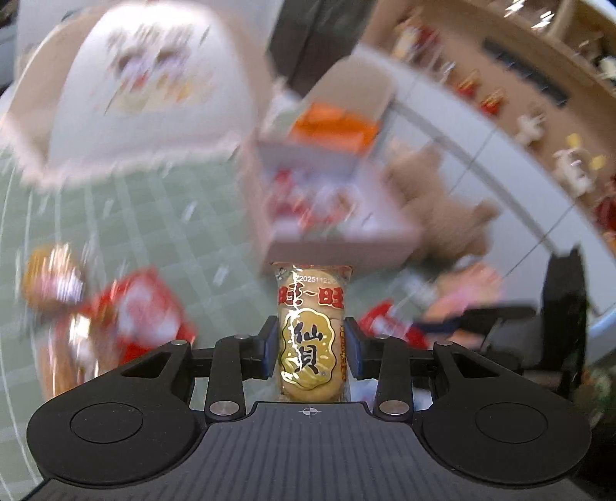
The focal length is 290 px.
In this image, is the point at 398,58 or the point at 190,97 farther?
the point at 398,58

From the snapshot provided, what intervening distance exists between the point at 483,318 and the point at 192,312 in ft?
0.905

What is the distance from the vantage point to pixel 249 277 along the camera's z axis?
30.5 cm

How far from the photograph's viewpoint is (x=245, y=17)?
1482 millimetres

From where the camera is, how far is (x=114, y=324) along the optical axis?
0.659 ft

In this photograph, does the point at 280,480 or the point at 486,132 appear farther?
the point at 486,132

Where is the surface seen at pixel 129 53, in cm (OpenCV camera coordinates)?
(-27.5, -30.6, 29.5)

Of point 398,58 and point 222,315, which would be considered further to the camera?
point 398,58

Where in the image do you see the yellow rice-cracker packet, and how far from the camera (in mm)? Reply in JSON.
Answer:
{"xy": [310, 335], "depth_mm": 132}

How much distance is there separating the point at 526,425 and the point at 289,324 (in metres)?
0.109

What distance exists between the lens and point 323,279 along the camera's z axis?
15.2 centimetres

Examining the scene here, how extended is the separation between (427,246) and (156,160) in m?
0.415

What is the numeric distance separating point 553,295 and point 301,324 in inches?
6.01

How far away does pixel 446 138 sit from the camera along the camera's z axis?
3.459 feet

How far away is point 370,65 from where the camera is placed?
114.8 centimetres

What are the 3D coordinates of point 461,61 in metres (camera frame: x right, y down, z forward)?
(0.765, -0.966, 1.060)

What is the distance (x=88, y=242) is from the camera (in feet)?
0.841

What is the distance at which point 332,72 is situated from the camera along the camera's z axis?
1228 mm
